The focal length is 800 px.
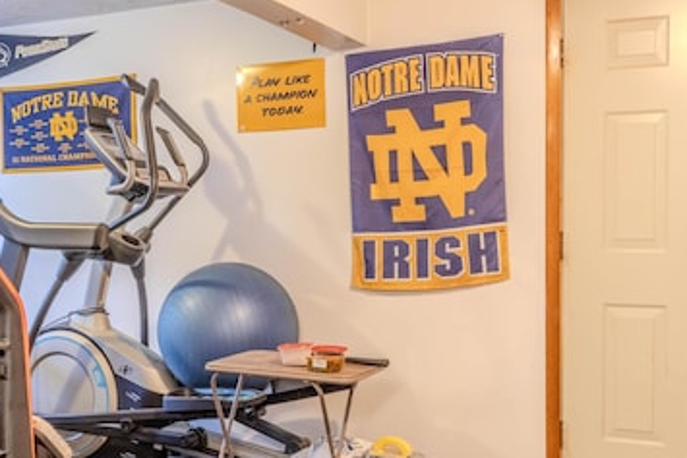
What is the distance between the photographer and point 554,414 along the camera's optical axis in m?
3.34

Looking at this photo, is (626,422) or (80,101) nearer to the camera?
(626,422)

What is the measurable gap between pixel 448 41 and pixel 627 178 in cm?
97

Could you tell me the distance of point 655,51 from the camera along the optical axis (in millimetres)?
3183

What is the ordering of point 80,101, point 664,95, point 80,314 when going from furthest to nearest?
point 80,101 → point 80,314 → point 664,95

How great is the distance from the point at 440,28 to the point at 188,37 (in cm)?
133

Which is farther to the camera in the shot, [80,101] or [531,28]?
[80,101]

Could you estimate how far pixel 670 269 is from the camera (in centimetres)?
319

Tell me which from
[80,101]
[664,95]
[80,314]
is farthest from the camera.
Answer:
[80,101]

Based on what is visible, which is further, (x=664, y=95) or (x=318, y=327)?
(x=318, y=327)

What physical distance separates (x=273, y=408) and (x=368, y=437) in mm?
507

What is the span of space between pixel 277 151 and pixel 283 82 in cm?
33

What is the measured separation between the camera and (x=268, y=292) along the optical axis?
3.51m

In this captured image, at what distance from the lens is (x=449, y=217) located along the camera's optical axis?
138 inches

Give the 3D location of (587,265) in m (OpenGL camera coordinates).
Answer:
(1.03, -0.16, -3.32)

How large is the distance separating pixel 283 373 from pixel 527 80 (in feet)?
5.24

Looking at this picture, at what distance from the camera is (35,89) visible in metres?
4.51

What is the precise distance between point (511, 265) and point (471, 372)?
0.51 metres

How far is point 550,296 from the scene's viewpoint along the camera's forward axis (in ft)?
10.9

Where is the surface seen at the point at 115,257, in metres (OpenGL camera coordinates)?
(-0.88, -0.11, -3.13)

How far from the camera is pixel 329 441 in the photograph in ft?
10.1

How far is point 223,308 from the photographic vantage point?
3419 mm

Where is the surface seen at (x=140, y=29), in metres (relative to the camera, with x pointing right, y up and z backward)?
(-1.05, 1.03, -4.23)
